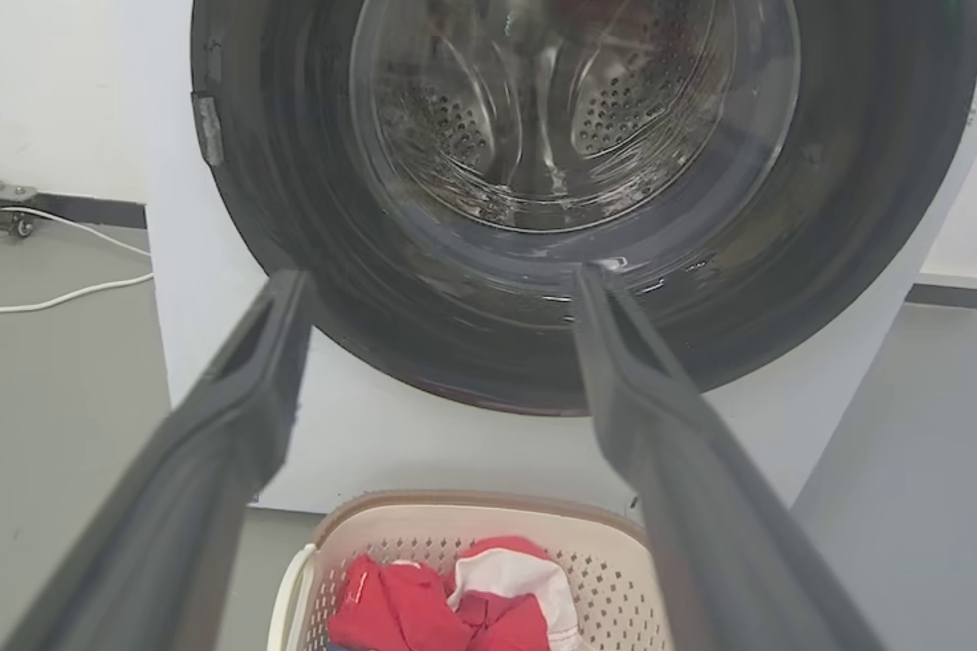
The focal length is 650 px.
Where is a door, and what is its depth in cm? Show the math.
Location: (264, 112)
Opposite edges: (191, 98), (968, 98)
Span in pixels = 968 - 191 = 777 px
Actual span ~ 48.8 cm
Distance from the camera = focal length * actual span / span in pixels = 650 * 48.8 / 777 = 40.8 cm
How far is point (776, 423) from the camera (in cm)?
58.6
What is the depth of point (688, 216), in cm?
51.1
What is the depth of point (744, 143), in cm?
47.0
